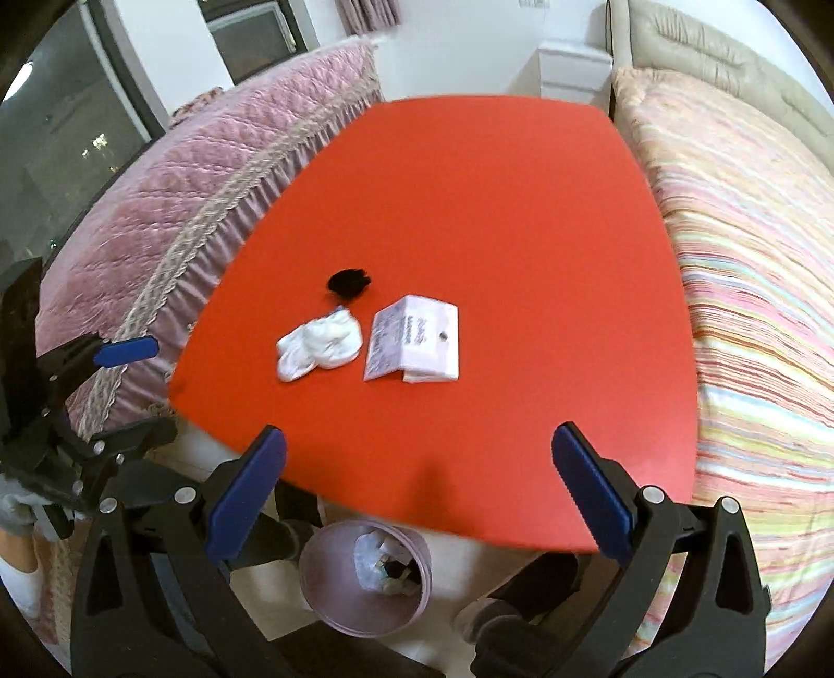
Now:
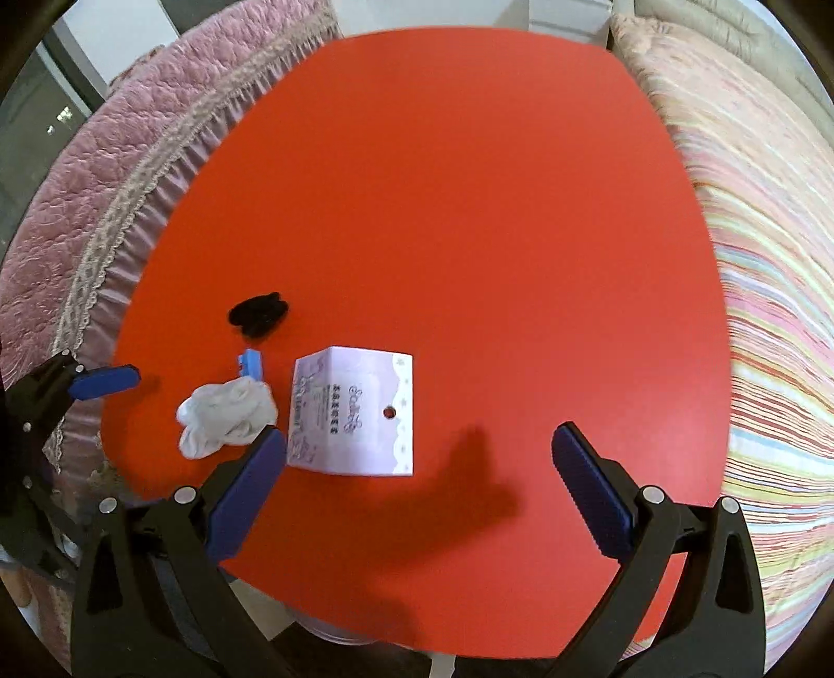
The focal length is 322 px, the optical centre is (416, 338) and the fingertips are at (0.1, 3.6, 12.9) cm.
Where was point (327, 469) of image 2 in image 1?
[401, 365]
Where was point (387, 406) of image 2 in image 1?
[442, 331]
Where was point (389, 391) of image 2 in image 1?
[443, 323]
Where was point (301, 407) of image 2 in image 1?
[380, 337]
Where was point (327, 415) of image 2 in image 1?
[403, 333]
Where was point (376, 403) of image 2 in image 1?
[435, 329]
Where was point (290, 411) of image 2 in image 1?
[369, 345]
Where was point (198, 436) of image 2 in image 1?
[296, 357]
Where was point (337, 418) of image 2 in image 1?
[410, 333]
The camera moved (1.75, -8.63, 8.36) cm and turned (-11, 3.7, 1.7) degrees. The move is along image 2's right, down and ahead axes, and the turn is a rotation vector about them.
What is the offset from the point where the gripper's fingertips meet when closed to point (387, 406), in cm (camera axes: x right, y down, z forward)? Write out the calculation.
In image 1: (442, 331)
Lens distortion: small
Without the rotation = (442, 331) rotated by (11, -3.7, -1.7) degrees = (420, 268)
Disparity in y = 268 - 406 = -138 px
Pixels from centre = 268 - 338 = -70 px
Depth = (focal length * move down - pixels from centre * move ahead) / disparity = (322 * (-8.63) - (-70) * 8.36) / (-138) = (-2778.86 - (-585.2)) / (-138) = -2193.66 / (-138) = 15.9 cm
Right of the camera = (x - centre x) * depth / focal length = (387 - 416) * 15.9 / 322 = -1.4 cm
Down from the camera = (y - centre y) * depth / focal length = (406 - 338) * 15.9 / 322 = 3.4 cm
From the fingertips = (right, down, depth) - fingertips = (-1.4, 3.4, 15.9) - (0.1, 3.6, 12.9) = (-1.5, -0.2, 3.0) cm
Between the fingers? no
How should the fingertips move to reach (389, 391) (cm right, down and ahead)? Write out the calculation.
In image 1: (443, 323)
Lens distortion: small
Without the rotation = (443, 323) rotated by (11, -3.7, -1.7) degrees = (421, 259)
Disparity in y = 259 - 391 = -132 px
Pixels from centre = 259 - 338 = -79 px
Depth = (focal length * move down - pixels from centre * move ahead) / disparity = (322 * (-8.63) - (-79) * 8.36) / (-132) = (-2778.86 - (-660.44)) / (-132) = -2118.42 / (-132) = 16.0 cm
Right of the camera = (x - centre x) * depth / focal length = (389 - 416) * 16.0 / 322 = -1.3 cm
Down from the camera = (y - centre y) * depth / focal length = (391 - 338) * 16.0 / 322 = 2.6 cm
From the fingertips = (right, down, depth) - fingertips = (-1.3, 2.6, 16.0) - (0.1, 3.6, 12.9) = (-1.4, -1.0, 3.1) cm
Between the fingers? no
